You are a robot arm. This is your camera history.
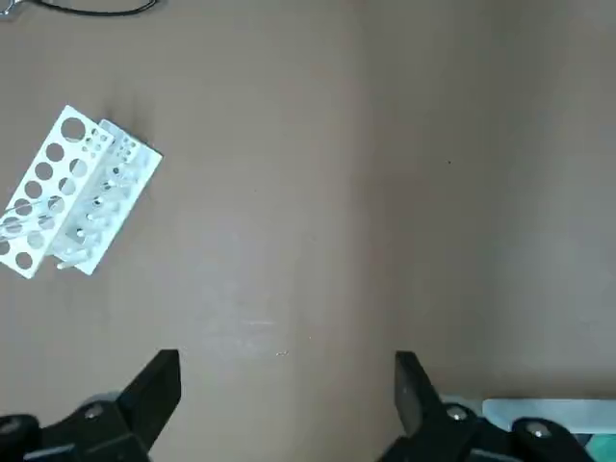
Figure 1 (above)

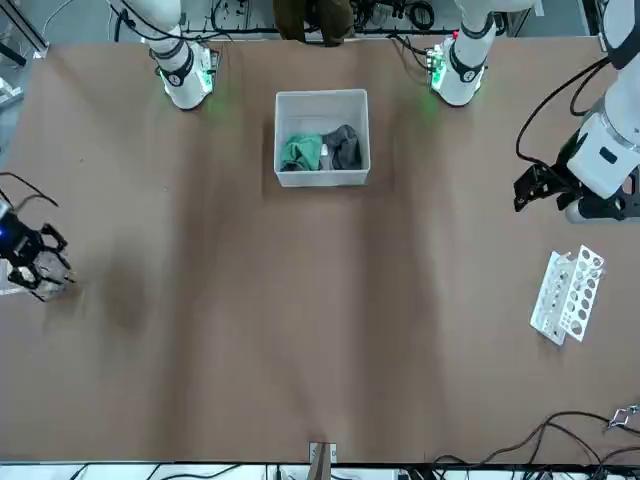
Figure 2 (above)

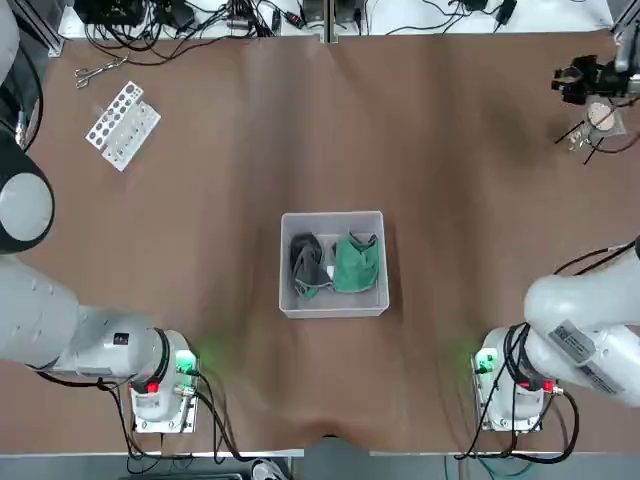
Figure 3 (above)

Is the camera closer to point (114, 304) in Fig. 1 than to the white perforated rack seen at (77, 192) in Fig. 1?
No
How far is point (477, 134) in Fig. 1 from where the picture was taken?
About 55.2 centimeters
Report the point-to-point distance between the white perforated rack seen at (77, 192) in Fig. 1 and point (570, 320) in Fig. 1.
About 74.3 centimeters
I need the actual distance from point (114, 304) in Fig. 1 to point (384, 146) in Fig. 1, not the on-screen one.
About 48.5 centimeters
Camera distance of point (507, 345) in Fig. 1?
About 59.5 centimeters
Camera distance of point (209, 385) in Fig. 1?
About 60.4 centimeters
